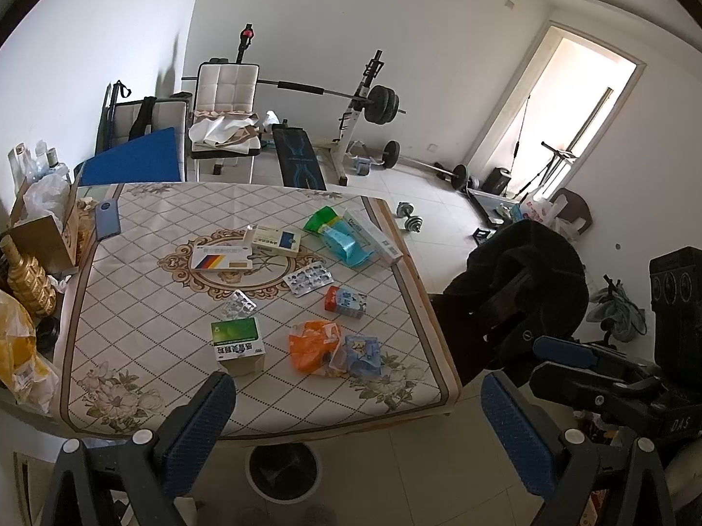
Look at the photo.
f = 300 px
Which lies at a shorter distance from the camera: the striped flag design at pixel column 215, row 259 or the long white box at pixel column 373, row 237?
striped flag design
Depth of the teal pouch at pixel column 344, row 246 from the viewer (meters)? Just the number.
0.751
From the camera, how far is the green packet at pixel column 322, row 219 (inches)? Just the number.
30.4
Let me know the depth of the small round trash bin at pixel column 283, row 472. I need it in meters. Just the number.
0.933
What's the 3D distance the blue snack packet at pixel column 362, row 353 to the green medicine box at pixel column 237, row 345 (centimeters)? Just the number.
24.8
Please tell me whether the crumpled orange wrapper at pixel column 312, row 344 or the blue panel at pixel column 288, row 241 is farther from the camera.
blue panel
